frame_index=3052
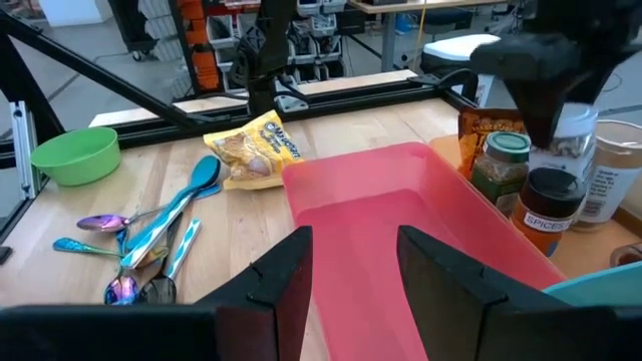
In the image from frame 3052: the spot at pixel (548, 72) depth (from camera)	8.1 inches
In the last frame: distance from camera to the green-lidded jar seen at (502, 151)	12.4 inches
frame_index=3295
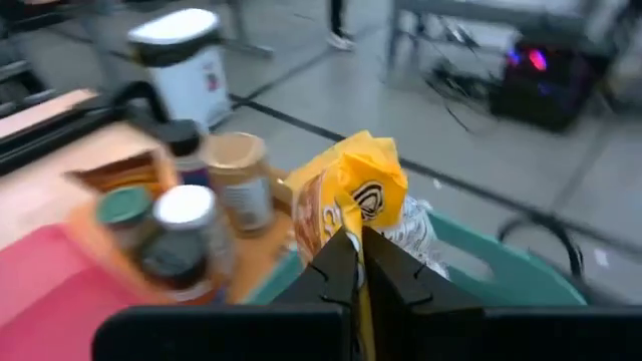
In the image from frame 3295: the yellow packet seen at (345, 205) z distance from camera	3.9 inches
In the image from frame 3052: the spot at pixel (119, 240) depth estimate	15.5 inches
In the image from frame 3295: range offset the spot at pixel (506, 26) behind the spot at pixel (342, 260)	75.2 inches
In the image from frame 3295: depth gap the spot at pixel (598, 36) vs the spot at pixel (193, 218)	57.5 inches
